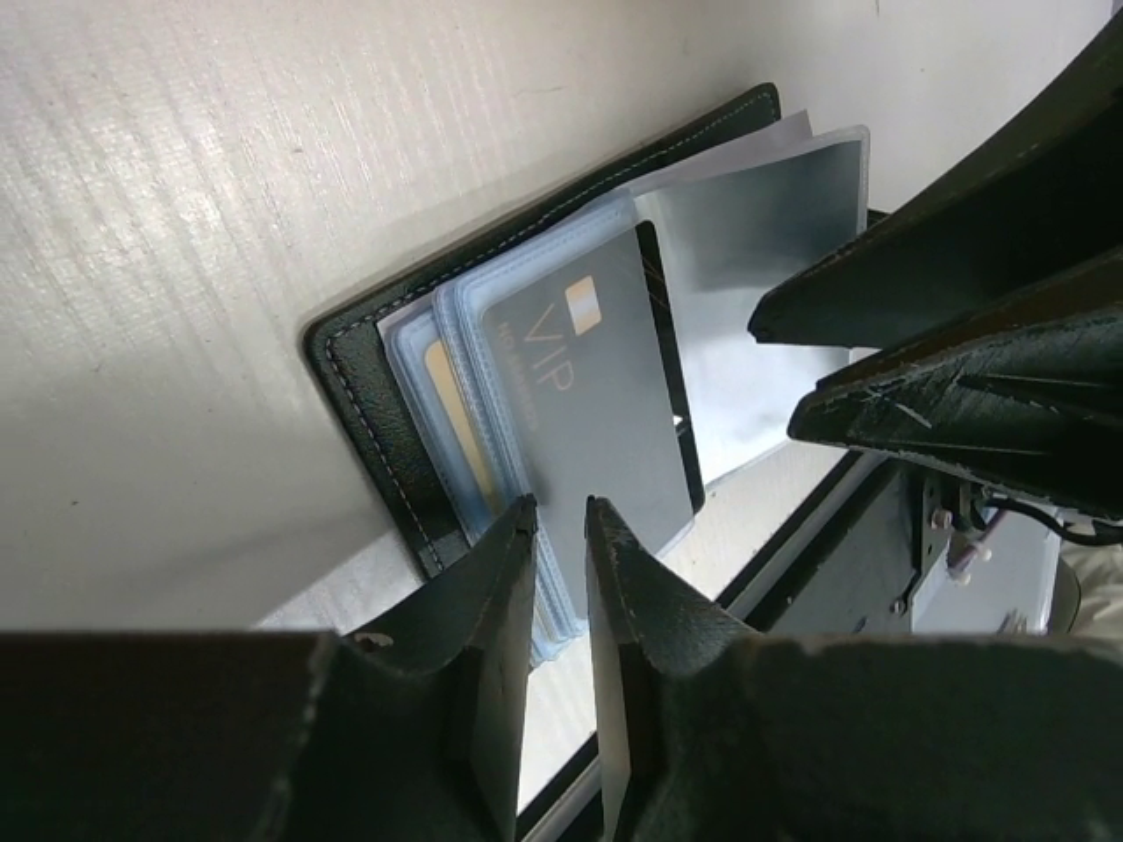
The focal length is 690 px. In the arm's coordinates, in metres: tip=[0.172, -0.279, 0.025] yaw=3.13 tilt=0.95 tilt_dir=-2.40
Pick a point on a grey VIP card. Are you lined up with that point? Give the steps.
Grey VIP card: pixel (571, 337)
Spot straight below the gripper: (542, 505)
Offset right in the image: about 0.009 m
Offset up in the image: about 0.036 m
Image right, in the arm's axes = (cos(yaw), sin(yaw)) = (cos(3.13), sin(3.13)) = (-1.000, 0.012)
Image up, in the arm's axes = (-sin(yaw), cos(yaw)) = (-0.012, -1.000)
Move = offset right * image right + offset up * image up = 0.009 * (-1.000, 0.012) + 0.036 * (-0.012, -1.000) = (-0.009, -0.036) m
Goal = tip + move = (0.172, -0.279) + (-0.009, -0.036) = (0.163, -0.315) m
Length of the move = sqrt((-0.009)^2 + (-0.036)^2) = 0.037 m
Lined up (within 0.02 m)? 0.037 >= 0.02, so no
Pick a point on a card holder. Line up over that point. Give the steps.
Card holder: pixel (344, 349)
Spot straight below the gripper: (542, 505)
Offset right in the image: about -0.038 m
Offset up in the image: about 0.039 m
Image right, in the arm's axes = (cos(yaw), sin(yaw)) = (cos(3.13), sin(3.13)) = (-1.000, 0.012)
Image up, in the arm's axes = (-sin(yaw), cos(yaw)) = (-0.012, -1.000)
Move = offset right * image right + offset up * image up = -0.038 * (-1.000, 0.012) + 0.039 * (-0.012, -1.000) = (0.038, -0.039) m
Goal = tip + move = (0.172, -0.279) + (0.038, -0.039) = (0.210, -0.318) m
Length of the move = sqrt(0.038^2 + (-0.039)^2) = 0.054 m
Lined up to begin with (within 0.02 m)? 0.054 >= 0.02, so no
